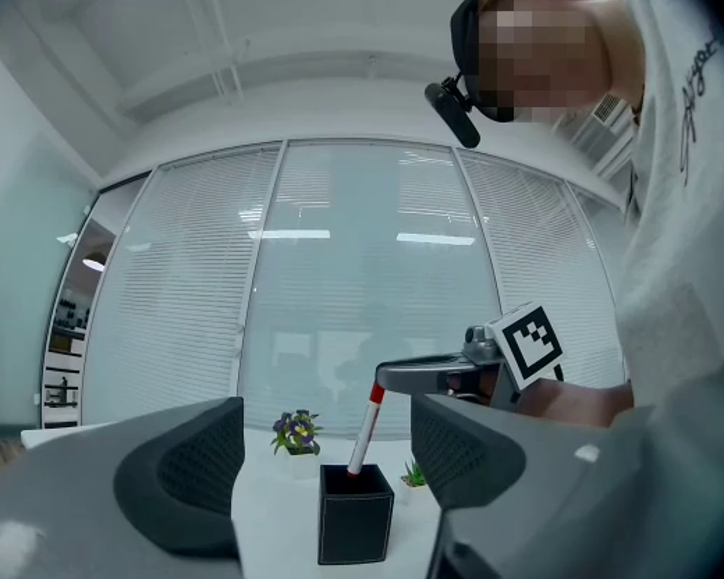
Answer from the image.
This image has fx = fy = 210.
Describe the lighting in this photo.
Bright, even indoor lighting
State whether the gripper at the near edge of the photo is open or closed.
Open
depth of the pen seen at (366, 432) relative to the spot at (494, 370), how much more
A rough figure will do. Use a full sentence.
The pen seen at (366, 432) sits deeper in the scene than the spot at (494, 370), by 38 millimetres.
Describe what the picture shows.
A wide-angle view past two gray gripper fingers shows another gripper holding a red and white marker at a black box on a white table, with small potted plants nearby, a person at the right and glass panels with blinds behind.
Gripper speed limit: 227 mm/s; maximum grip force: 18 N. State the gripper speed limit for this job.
The gripper speed limit is 227 mm/s.
